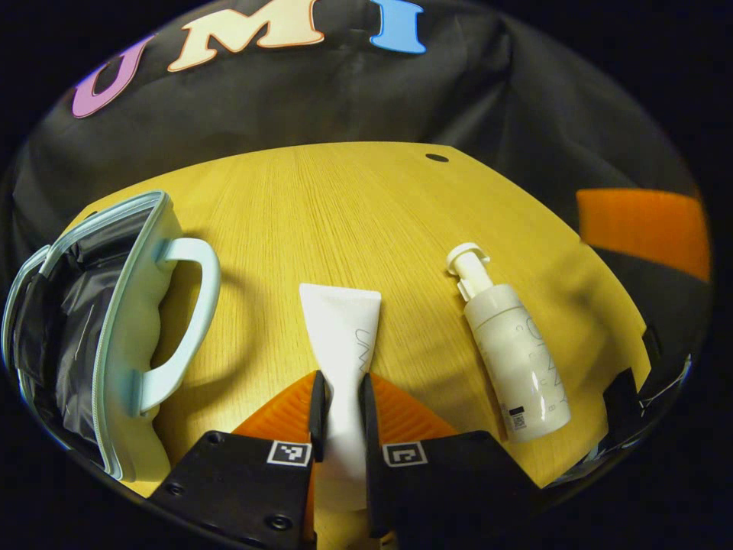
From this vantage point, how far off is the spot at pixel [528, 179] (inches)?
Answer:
Around 23.6 inches
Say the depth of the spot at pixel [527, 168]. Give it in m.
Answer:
Around 0.575 metres
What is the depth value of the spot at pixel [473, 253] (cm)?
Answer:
Around 20.5 centimetres
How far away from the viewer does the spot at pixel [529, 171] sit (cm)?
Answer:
Around 58.0 centimetres
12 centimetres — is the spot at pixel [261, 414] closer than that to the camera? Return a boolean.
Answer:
True
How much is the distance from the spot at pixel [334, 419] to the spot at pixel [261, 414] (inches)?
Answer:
Around 1.4 inches
